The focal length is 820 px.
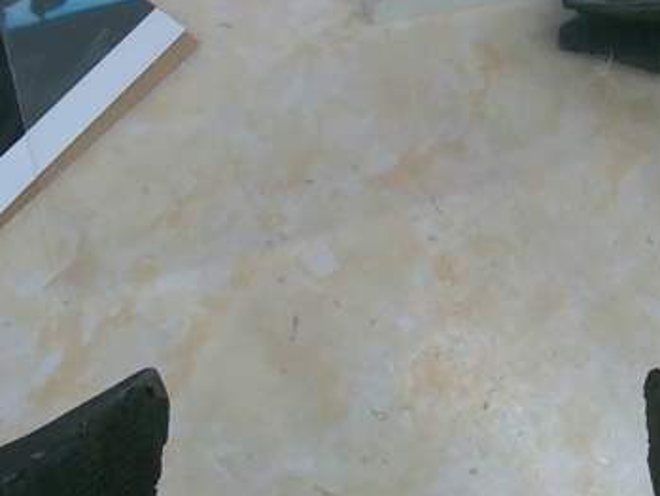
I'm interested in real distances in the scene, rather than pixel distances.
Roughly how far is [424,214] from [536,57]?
0.347ft

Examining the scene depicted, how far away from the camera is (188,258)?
0.353 metres

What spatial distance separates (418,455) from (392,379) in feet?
0.111

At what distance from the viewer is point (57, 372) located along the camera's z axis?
1.091ft

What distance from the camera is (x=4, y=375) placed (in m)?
0.330

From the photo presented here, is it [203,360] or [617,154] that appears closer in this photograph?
[203,360]

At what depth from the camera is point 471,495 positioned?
0.337 m

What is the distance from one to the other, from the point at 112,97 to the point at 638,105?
9.98 inches

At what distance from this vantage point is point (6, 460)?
10.4 cm

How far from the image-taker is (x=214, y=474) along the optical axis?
32.8 cm

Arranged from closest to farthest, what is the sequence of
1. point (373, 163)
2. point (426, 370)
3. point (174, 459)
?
point (174, 459) → point (426, 370) → point (373, 163)

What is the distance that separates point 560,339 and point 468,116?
115 mm

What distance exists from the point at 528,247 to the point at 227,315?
0.141 metres

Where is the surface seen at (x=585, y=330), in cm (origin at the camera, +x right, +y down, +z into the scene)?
(11.8, 3.8, 36.6)

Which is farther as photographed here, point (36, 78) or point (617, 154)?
point (617, 154)

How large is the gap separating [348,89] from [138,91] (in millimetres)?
94

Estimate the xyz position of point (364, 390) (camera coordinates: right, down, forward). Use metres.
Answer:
(0.015, 0.061, 0.345)

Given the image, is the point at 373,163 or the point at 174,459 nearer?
the point at 174,459

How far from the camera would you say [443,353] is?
0.355 metres

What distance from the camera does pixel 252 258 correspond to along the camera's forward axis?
1.171ft

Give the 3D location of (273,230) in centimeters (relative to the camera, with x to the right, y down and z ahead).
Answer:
(-2.4, -0.7, 36.2)

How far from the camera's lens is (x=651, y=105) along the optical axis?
408 millimetres

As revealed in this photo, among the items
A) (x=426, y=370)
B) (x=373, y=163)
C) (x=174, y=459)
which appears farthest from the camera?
(x=373, y=163)
